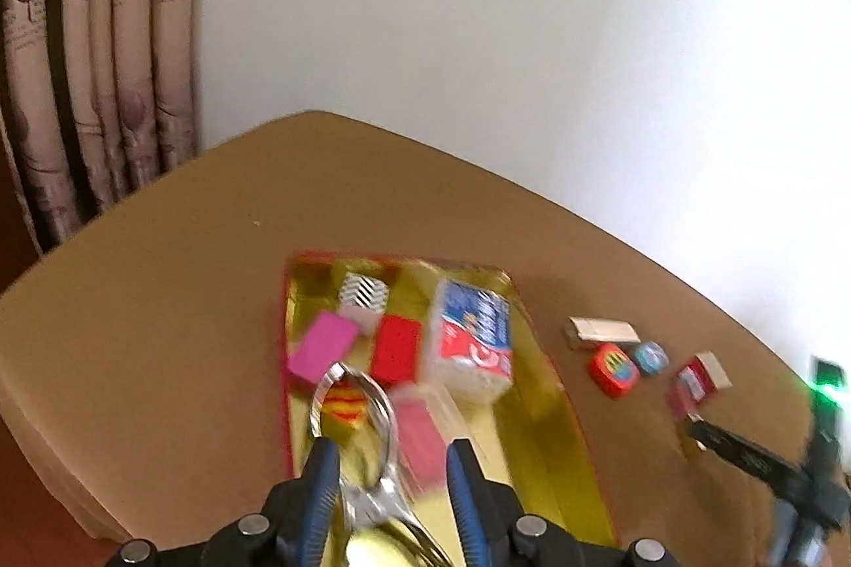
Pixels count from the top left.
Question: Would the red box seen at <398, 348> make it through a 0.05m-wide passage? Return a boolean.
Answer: true

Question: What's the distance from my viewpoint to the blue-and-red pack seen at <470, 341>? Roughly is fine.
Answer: 27cm

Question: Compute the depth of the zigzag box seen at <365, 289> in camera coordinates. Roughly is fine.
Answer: 29cm

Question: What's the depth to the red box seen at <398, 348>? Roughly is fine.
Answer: 27cm

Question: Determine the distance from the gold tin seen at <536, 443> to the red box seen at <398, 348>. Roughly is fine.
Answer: 12cm

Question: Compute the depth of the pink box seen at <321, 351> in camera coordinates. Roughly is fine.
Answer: 26cm

